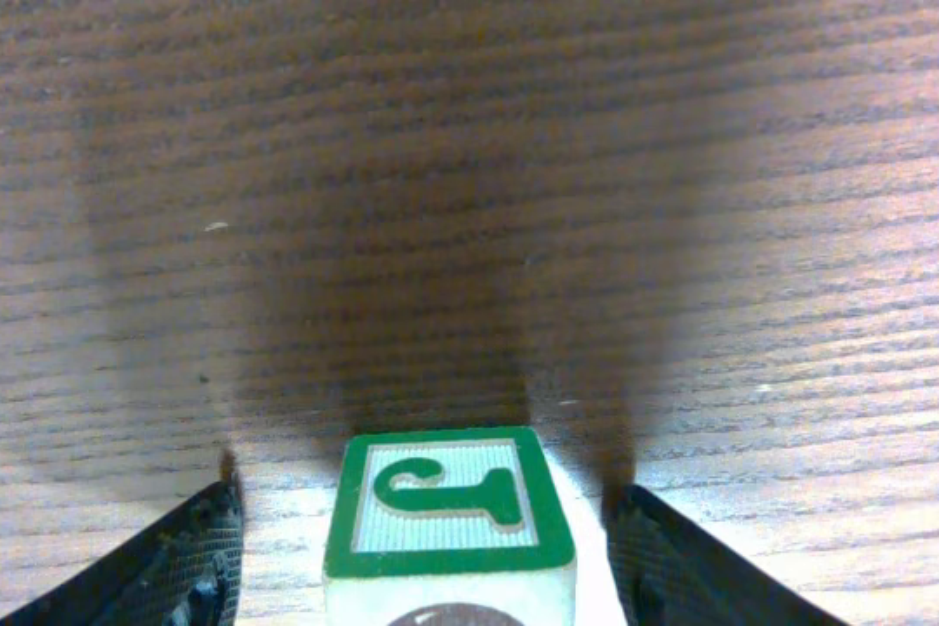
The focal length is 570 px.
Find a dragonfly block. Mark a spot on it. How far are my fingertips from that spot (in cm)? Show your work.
Where the fingertips would meet: pixel (422, 514), depth ~ 9.5 cm
Dragonfly block: pixel (451, 553), depth ~ 6.5 cm
Forward = object depth - fingertip depth = 6.5 - 9.5 = -3.0 cm
Right of the fingertips ~ 0.4 cm
Down from the fingertips ~ -0.6 cm
Straight-line distance = sqrt(forward**2 + right**2 + down**2) = sqrt((-3.0)**2 + 0.4**2 + (-0.6)**2) = 3.1 cm
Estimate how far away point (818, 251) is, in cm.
8.1
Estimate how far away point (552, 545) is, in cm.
6.6
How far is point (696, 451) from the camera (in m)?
0.09
